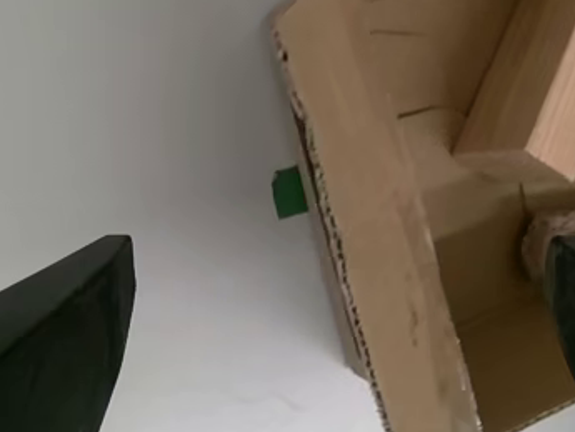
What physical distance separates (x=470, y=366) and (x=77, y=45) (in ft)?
0.803

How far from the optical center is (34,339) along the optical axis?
73 mm

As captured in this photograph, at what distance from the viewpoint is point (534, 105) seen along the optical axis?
12.56 inches

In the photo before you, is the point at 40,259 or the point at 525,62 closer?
the point at 40,259

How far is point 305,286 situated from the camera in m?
0.352

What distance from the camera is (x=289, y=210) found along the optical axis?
13.56 inches

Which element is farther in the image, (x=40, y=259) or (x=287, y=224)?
(x=287, y=224)

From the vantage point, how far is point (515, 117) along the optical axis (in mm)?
327

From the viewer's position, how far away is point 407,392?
0.658ft

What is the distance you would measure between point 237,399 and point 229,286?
0.193 ft

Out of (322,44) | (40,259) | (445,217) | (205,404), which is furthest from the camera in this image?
(445,217)

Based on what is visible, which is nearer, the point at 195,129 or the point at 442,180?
the point at 195,129

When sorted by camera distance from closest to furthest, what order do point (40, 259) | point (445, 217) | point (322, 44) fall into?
1. point (322, 44)
2. point (40, 259)
3. point (445, 217)

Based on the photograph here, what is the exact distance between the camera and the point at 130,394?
325 millimetres

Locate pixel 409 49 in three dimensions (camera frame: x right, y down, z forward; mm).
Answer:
(67, -92, 354)

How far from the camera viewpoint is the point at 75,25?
302 millimetres

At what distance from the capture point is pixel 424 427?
0.678ft

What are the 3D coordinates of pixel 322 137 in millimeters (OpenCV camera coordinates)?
(9, -21, 175)

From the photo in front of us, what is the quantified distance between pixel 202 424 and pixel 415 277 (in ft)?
0.543

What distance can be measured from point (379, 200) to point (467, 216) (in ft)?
0.596

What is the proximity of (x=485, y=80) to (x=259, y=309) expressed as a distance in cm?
17.9

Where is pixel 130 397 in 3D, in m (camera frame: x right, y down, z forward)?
(-0.076, 0.088, 0.325)

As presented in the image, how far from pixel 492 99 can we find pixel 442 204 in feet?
0.208
